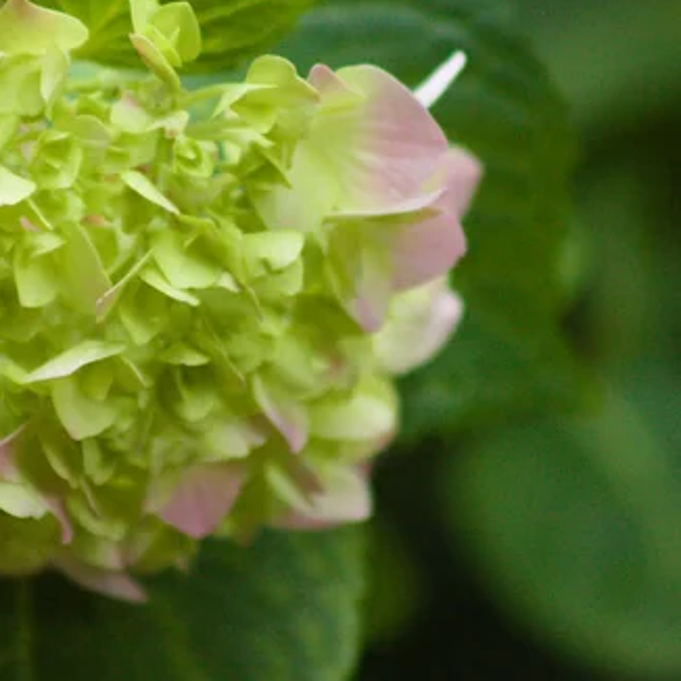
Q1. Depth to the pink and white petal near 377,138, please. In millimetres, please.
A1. about 319 mm

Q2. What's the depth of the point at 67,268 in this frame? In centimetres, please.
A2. about 30.2 cm

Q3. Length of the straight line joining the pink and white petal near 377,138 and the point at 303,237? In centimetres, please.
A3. about 1.8 cm

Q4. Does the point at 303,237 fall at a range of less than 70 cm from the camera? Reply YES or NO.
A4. YES

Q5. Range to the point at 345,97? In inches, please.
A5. about 12.4 in

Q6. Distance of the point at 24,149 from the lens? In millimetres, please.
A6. about 308 mm

